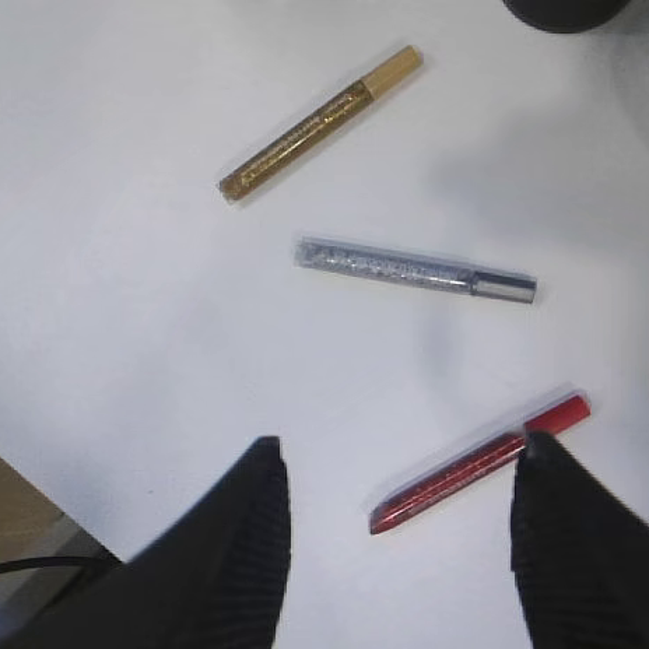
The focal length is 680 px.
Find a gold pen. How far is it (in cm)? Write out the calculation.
Position in the image: (353, 98)
Edge pixels: (223, 195), (417, 53)
Size in pixels = √((417 − 223)² + (195 − 53)²) = 240 px
Real size ≈ 13.0 cm
Distance from the camera = focal length × real size / size in pixels = 680 × 13.0 / 240 = 36.8 cm
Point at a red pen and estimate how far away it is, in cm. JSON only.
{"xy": [483, 460], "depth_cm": 35.1}
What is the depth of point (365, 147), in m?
0.378
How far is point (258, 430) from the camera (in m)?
0.380
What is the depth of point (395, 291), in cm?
37.2
